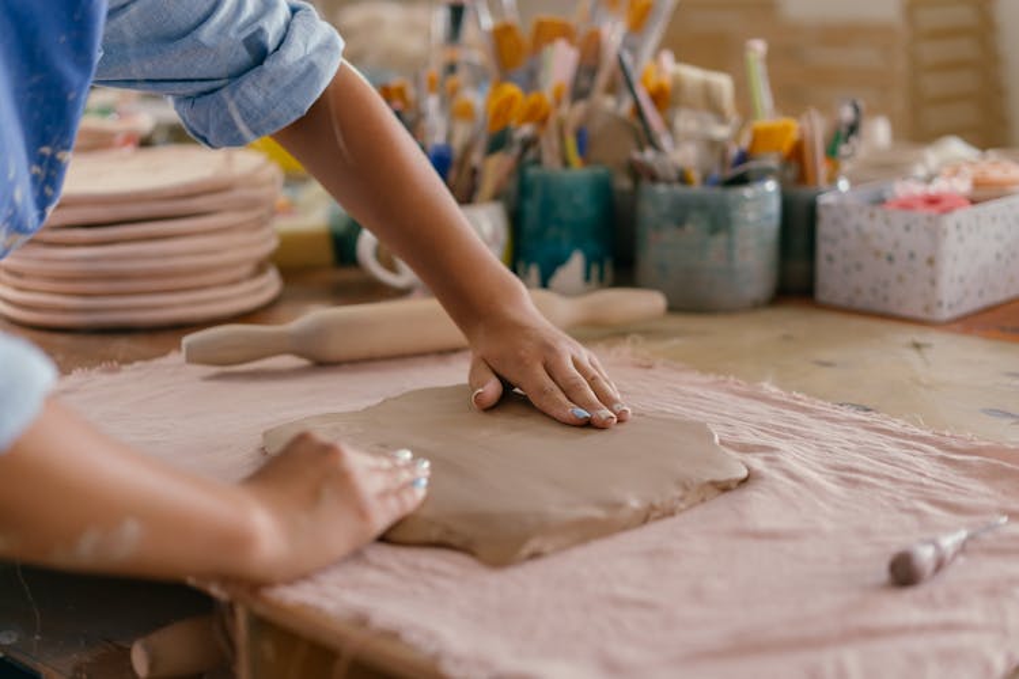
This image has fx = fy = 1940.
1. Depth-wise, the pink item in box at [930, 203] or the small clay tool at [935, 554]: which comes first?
That would be the small clay tool.
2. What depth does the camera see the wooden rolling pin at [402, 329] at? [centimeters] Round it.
I'd estimate 156 centimeters.
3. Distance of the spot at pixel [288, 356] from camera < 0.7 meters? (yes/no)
no
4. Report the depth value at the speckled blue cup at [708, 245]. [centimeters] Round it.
It's roughly 171 centimeters from the lens.
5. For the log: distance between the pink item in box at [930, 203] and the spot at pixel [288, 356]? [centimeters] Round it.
Around 57 centimeters.
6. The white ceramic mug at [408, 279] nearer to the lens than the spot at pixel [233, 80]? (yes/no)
no
